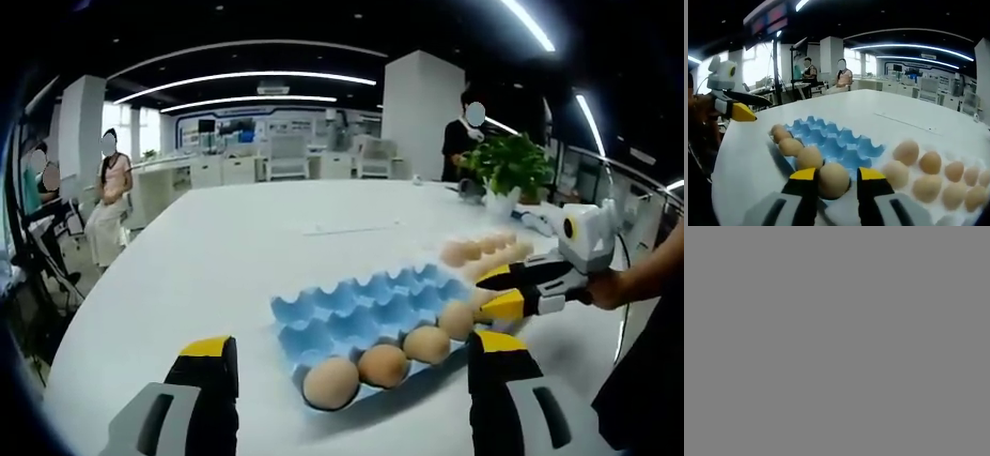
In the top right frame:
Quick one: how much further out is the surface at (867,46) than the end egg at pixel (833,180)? 449.0cm
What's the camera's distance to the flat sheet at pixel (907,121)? 34.6cm
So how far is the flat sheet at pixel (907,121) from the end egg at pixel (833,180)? 35.4cm
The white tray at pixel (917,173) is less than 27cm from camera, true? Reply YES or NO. YES
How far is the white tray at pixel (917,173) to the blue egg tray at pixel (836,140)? 15.2cm
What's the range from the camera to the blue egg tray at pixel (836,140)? 20.0cm
